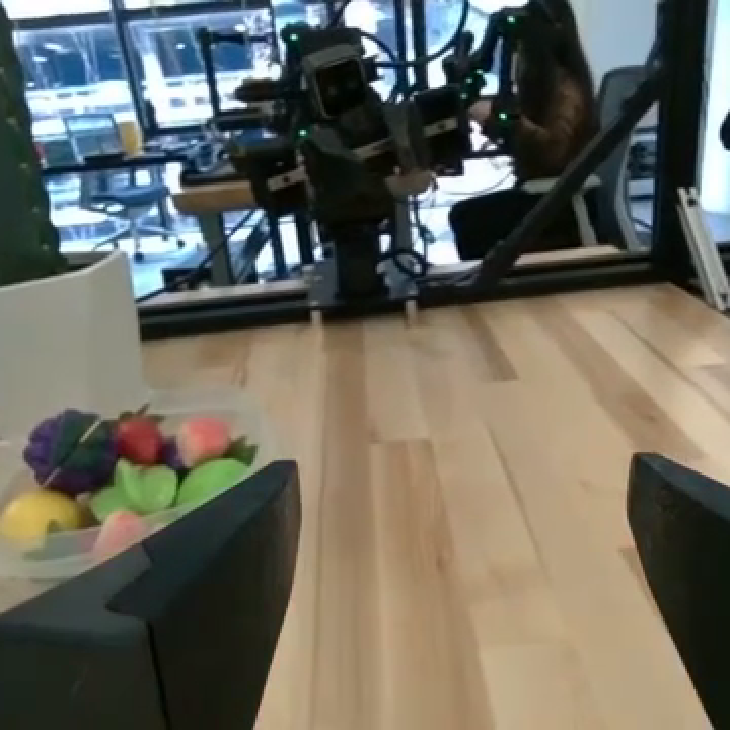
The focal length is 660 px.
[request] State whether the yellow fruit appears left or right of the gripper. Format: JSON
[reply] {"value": "left"}
